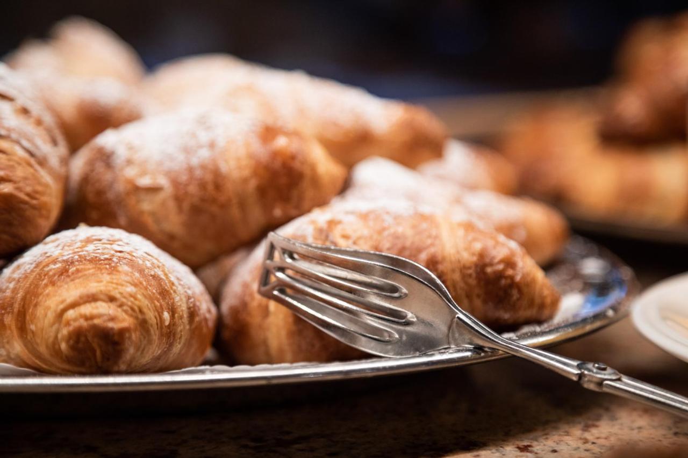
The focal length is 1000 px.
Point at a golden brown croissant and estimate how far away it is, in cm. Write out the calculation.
Pixel: (399, 234)
Endpoints: (223, 303), (528, 256)
Size in the image = sqrt((528 - 223)^2 + (303 - 256)^2) = 309 px
True size: about 10.5 cm
Depth = focal length * true size / size in the image = 1000 * 10.5 / 309 = 34.0 cm
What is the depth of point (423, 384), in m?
0.356
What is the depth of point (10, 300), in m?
0.300
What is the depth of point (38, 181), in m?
0.326
